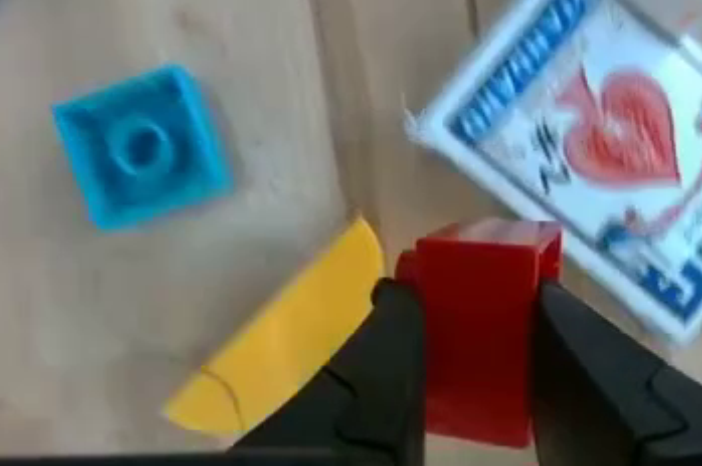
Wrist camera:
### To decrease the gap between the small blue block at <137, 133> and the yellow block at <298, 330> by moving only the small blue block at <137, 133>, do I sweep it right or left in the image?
Right

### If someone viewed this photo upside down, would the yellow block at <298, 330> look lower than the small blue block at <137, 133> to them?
No

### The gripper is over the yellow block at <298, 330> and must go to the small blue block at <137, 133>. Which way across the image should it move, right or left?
Left

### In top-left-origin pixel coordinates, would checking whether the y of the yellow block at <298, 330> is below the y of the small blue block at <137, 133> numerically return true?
No

